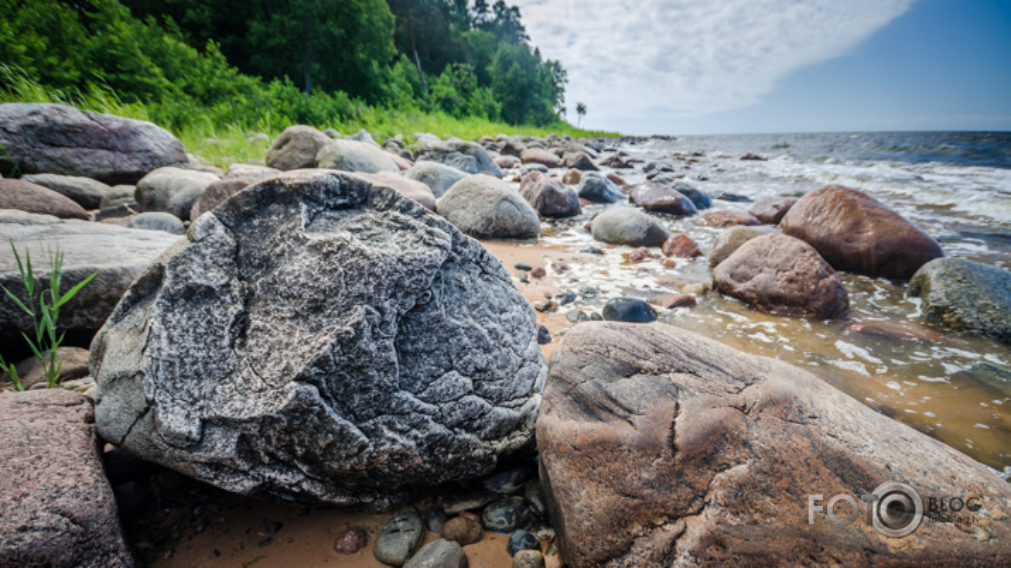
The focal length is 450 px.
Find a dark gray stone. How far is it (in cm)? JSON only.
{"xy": [321, 351], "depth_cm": 70.3}
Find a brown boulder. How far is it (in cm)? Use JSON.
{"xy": [860, 233], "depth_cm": 208.6}
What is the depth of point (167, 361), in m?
0.692
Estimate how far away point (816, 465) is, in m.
0.672
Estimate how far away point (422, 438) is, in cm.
76.4
